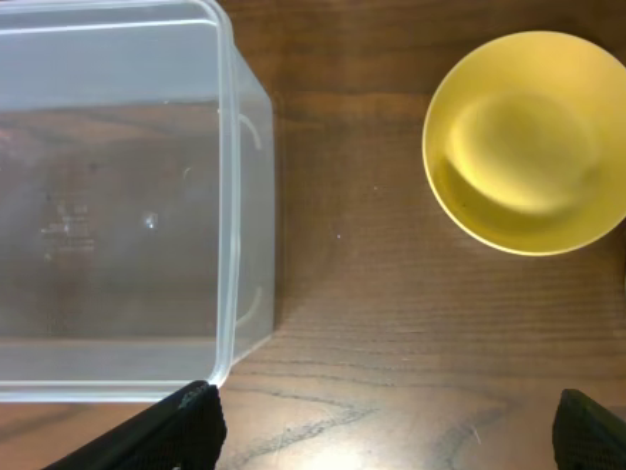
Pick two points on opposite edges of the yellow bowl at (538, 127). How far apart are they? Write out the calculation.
Physical size ≈ 11.9 cm
Edges: (538, 32), (538, 254)
Size in pixels = 254 - 32 = 222 px
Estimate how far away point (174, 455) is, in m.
0.08
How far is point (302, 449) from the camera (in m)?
0.29
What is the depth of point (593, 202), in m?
0.27
